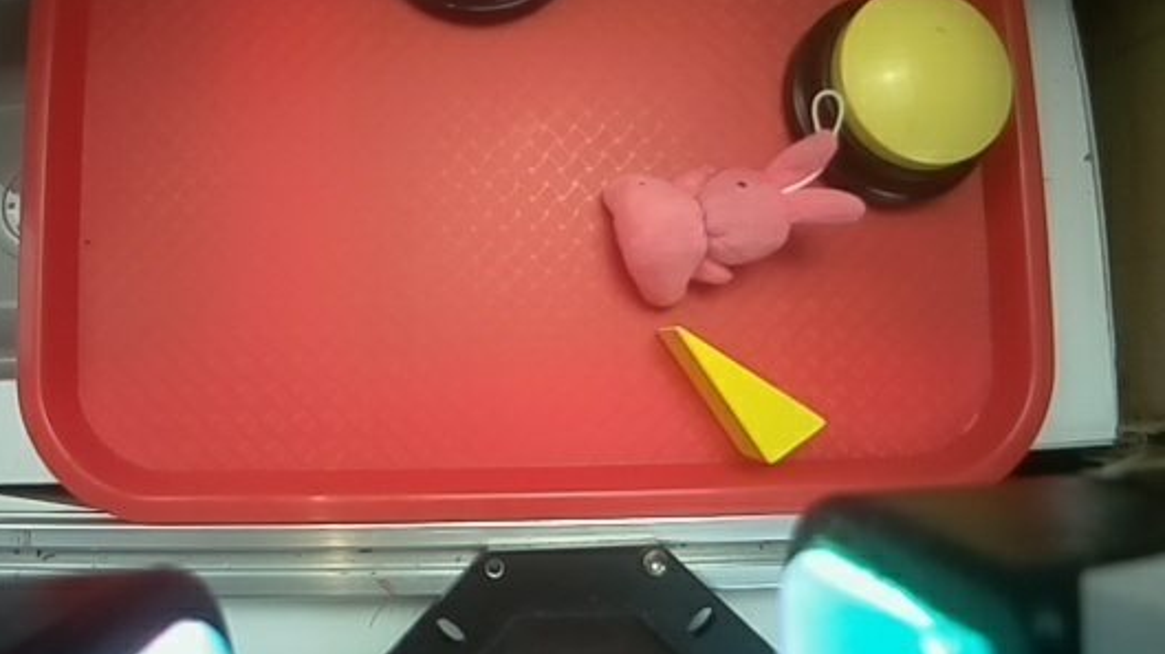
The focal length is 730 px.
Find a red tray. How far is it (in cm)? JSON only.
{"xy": [282, 300], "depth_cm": 29.2}
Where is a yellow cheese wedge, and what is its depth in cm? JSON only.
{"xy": [743, 395], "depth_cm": 26.5}
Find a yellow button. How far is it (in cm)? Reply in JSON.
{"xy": [912, 84], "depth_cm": 26.4}
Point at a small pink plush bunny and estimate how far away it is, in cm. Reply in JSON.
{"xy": [714, 221], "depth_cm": 26.4}
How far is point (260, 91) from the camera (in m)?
0.296
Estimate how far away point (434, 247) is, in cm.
29.5
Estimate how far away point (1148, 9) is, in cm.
28.4
